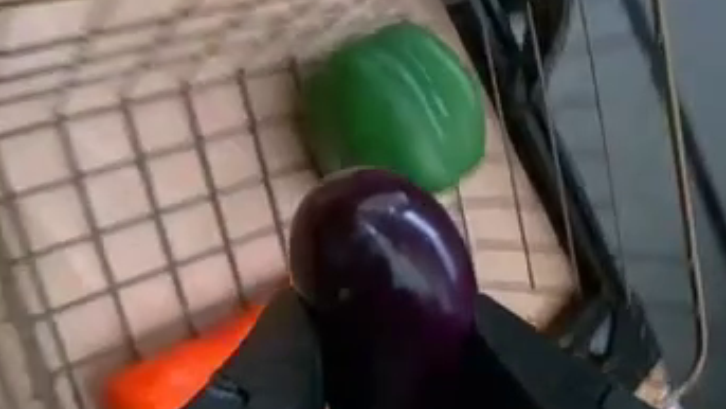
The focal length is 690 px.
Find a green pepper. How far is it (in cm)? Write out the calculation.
Location: (386, 100)
Edge pixels: (302, 85), (483, 119)
Span in the image = sqrt((483 - 302)^2 + (119 - 85)^2) = 184 px
Actual span: about 8.5 cm
Distance from the camera = focal length * actual span / span in the image = 690 * 8.5 / 184 = 31.9 cm
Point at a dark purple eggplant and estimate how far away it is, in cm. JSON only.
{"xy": [384, 289], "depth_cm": 8.8}
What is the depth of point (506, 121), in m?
0.404
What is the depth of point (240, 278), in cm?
33.2
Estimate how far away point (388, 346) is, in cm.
9.0
